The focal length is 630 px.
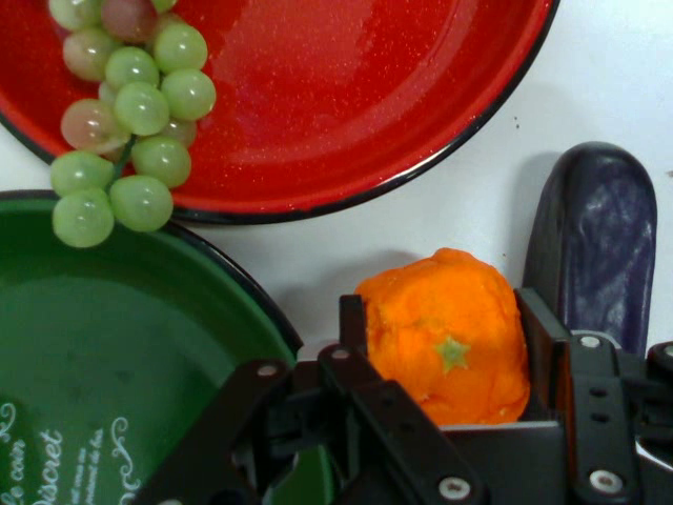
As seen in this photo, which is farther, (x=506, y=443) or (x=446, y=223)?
(x=446, y=223)

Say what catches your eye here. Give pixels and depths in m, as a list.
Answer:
- tangerine [447, 336]: 0.179 m
- red plate [347, 96]: 0.255 m

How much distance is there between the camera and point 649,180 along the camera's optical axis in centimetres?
22.1

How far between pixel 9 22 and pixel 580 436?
250 millimetres

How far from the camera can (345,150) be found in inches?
9.73

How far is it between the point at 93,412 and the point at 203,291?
0.065 meters

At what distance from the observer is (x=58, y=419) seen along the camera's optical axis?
0.243 metres

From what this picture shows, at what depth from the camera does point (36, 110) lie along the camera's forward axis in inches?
9.18

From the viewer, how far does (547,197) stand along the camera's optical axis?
0.231 metres

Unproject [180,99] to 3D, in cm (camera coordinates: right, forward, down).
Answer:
(-5.4, 22.0, -5.2)

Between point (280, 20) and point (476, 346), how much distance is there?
15.9 cm

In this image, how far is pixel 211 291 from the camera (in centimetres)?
23.0

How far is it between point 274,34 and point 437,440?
201 millimetres

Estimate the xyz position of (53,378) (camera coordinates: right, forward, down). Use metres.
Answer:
(-0.108, 0.244, 0.048)

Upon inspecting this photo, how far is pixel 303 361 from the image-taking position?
0.156 m

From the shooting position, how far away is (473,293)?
18.6cm

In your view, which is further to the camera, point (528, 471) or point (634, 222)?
point (634, 222)

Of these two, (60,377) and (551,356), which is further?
(60,377)
